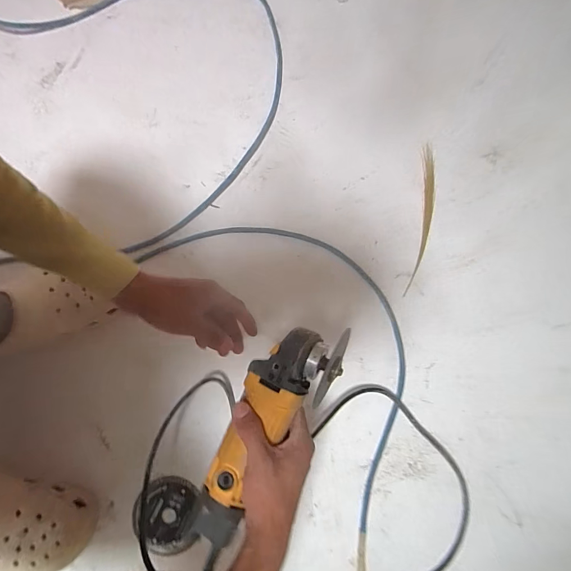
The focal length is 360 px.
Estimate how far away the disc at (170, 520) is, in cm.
49.3
